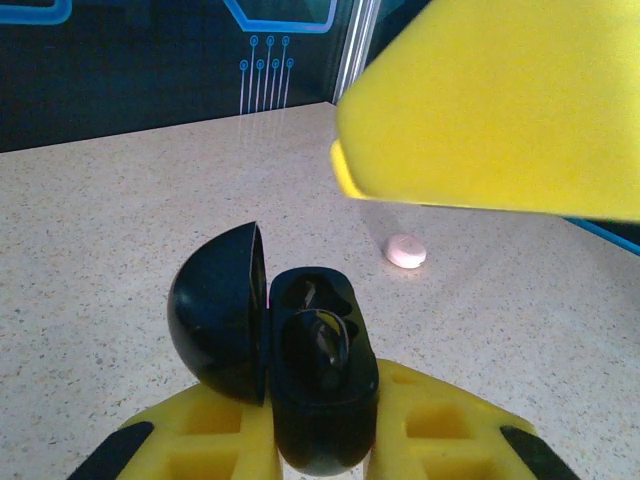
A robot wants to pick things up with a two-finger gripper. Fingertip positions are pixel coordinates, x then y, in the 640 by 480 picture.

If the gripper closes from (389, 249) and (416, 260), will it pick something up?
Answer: No

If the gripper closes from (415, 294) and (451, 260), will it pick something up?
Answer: No

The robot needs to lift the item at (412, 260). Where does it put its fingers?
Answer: [[374, 244], [431, 266]]

